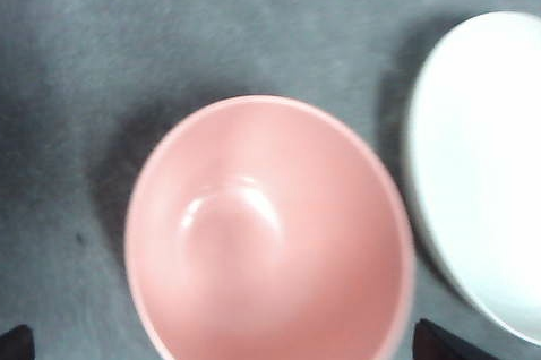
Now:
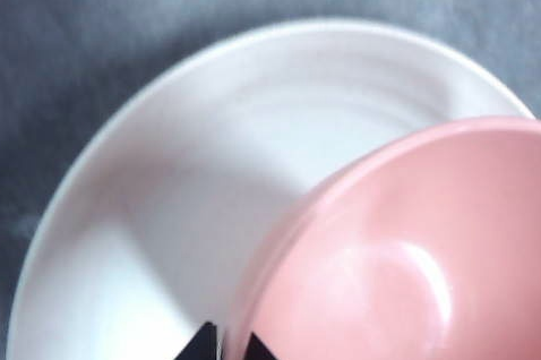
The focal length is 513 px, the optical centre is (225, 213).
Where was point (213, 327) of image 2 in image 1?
on the gripper
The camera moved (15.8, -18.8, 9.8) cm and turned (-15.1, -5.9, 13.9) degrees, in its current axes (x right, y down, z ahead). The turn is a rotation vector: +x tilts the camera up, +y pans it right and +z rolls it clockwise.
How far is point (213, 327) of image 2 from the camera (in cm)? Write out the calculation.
Match in image 1: it moves with the camera, so can't triangulate
Estimated depth ≈ 11.9 cm
